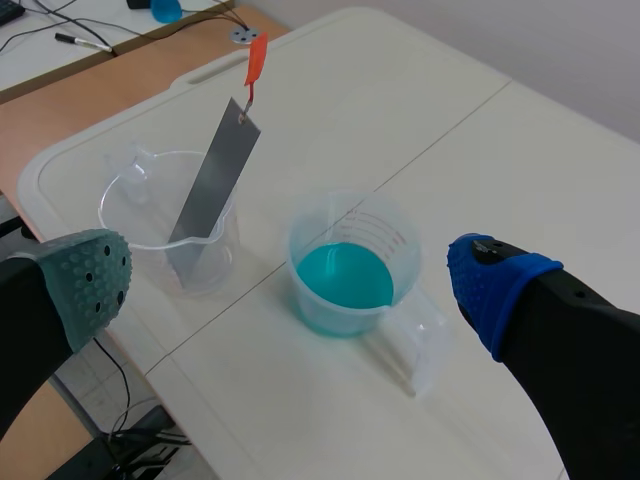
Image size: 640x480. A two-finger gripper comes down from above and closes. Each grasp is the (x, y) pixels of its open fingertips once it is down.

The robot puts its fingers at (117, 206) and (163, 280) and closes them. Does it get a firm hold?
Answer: No

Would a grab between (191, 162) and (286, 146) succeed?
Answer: Yes

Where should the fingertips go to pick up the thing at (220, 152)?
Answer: [[208, 122], [263, 190]]

